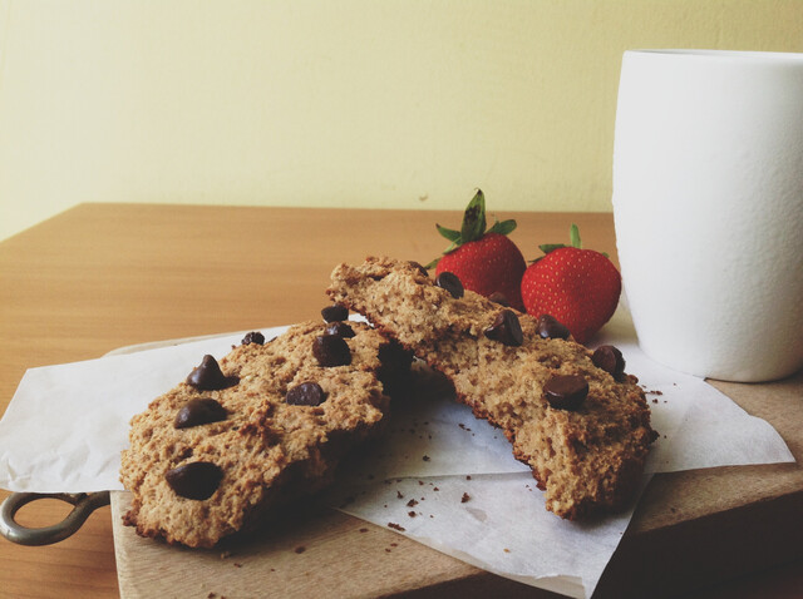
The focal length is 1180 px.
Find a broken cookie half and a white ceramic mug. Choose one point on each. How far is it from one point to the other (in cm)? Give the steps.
Broken cookie half: pixel (516, 381), depth ~ 30.0 cm
White ceramic mug: pixel (712, 208), depth ~ 33.2 cm
Difference across the image ~ 7.5 cm
Depth difference = 33.2 - 30.0 = 3.2 cm
Straight-line distance = sqrt(difference across the image**2 + depth difference**2) = sqrt(7.5**2 + 3.2**2) = 8.2 cm
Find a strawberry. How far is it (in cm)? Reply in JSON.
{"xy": [483, 255], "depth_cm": 39.2}
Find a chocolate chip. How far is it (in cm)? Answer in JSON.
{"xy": [195, 480], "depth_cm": 27.1}
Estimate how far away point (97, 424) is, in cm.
32.1
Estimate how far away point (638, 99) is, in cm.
33.8
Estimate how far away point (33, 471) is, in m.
0.302
